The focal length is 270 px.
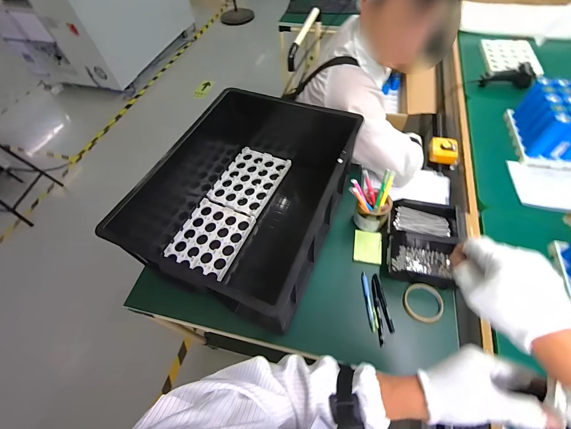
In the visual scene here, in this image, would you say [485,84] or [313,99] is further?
[485,84]

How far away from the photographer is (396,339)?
0.614 m

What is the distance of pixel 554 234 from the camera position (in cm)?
67.5

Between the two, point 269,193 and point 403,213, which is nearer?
point 403,213

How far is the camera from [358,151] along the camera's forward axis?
0.824 metres

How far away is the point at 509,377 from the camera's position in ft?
0.950

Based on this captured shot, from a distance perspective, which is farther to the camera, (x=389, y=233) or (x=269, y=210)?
(x=269, y=210)

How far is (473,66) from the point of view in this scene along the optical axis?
43.31 inches

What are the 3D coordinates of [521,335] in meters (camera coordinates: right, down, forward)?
(0.234, 0.120, 0.268)

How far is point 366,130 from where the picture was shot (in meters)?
0.761

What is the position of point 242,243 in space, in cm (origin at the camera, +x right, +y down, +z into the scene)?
(-12.1, 8.2, 76.3)

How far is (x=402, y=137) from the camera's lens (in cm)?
78.2

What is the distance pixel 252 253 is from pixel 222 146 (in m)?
0.427

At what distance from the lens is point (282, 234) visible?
819 mm

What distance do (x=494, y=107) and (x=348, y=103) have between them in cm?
66.4

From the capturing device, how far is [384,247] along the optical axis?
725 mm

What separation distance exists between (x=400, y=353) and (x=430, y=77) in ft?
4.050

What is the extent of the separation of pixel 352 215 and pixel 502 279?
51.5 cm

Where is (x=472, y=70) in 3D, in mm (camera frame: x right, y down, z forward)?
(753, -580, 1093)

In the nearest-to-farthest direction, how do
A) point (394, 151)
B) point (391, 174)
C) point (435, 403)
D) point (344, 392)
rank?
point (435, 403) < point (344, 392) < point (391, 174) < point (394, 151)

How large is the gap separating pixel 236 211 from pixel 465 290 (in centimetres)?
62.4

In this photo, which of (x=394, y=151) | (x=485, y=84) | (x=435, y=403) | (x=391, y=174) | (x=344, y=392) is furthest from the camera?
(x=485, y=84)

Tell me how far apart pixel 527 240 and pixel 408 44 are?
0.574 metres
